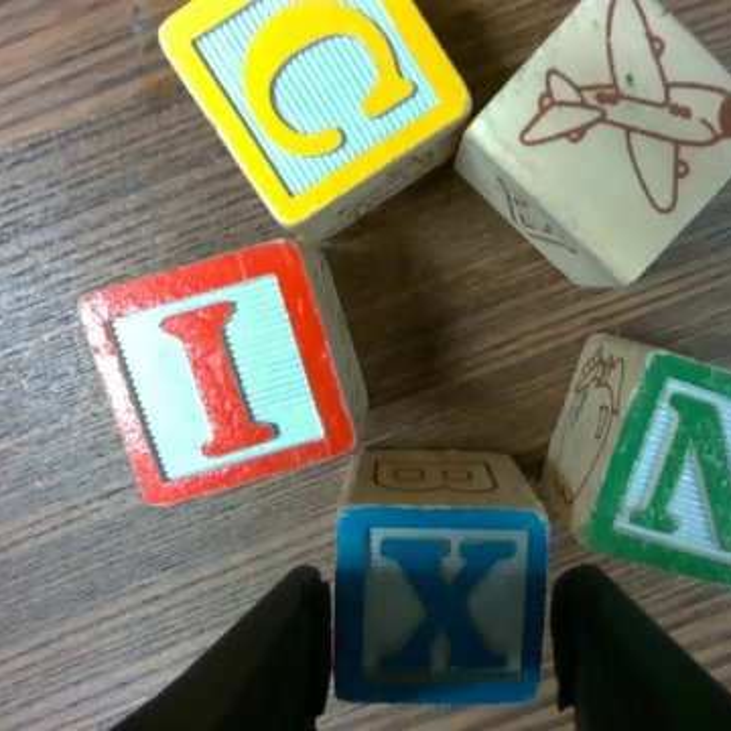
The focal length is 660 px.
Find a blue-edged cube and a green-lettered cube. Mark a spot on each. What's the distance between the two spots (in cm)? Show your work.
Blue-edged cube: at (443, 526), depth ~ 8.9 cm
Green-lettered cube: at (687, 445), depth ~ 9.2 cm
Gap across the image ~ 3.6 cm
Depth gap = 9.2 - 8.9 = 0.3 cm
Straight-line distance = sqrt(gap across the image**2 + depth gap**2) = sqrt(3.6**2 + 0.3**2) = 3.6 cm
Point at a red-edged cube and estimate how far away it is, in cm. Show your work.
Pixel: (218, 334)
Edges: (197, 264), (258, 479)
Apparent size = sqrt((258 - 197)**2 + (479 - 264)**2) = 223 px
True size ~ 2.9 cm
Depth = focal length * true size / apparent size = 660 * 2.9 / 223 = 8.6 cm
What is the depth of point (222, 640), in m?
0.07
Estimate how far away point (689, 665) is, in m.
0.07
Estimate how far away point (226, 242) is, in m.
0.11
